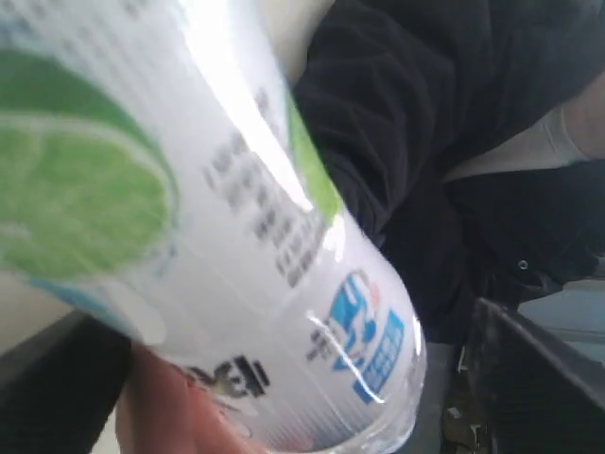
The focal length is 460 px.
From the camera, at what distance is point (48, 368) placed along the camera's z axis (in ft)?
0.27

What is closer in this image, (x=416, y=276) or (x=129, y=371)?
(x=129, y=371)

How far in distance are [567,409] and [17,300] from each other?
0.21 meters

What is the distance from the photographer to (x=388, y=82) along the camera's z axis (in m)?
0.36

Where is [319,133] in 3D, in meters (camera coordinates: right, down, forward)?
(0.012, -0.049, 0.316)

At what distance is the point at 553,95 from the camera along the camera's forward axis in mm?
516

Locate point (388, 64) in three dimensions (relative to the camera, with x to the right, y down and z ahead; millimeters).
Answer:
(67, -108, 359)

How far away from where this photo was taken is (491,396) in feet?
0.35

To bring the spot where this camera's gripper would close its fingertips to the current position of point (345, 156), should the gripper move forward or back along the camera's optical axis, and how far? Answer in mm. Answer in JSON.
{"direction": "forward", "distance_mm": 195}

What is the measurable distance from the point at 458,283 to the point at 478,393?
0.47 m

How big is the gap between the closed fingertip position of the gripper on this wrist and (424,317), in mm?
463

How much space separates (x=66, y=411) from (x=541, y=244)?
58.7 cm

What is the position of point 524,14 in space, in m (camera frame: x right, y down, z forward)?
(0.215, -0.184, 0.453)

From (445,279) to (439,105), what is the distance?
219mm

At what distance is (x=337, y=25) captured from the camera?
0.38 meters

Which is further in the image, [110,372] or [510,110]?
[510,110]

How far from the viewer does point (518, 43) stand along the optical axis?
18.44 inches

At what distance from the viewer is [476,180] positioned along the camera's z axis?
60.5cm

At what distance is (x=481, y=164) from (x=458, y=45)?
0.745 ft

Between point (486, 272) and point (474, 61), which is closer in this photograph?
point (474, 61)

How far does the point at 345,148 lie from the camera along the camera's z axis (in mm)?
315

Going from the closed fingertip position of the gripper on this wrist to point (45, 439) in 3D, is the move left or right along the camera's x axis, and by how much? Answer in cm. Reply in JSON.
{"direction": "left", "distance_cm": 4.7}

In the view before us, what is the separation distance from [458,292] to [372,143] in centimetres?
30.5

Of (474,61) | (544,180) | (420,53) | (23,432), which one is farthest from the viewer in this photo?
(544,180)

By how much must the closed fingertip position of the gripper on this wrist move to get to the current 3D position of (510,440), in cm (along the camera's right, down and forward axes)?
(4.3, 1.8, -2.0)

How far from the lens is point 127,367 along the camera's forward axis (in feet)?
0.38

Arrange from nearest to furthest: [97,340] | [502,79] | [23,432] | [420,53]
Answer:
[23,432] < [97,340] < [420,53] < [502,79]
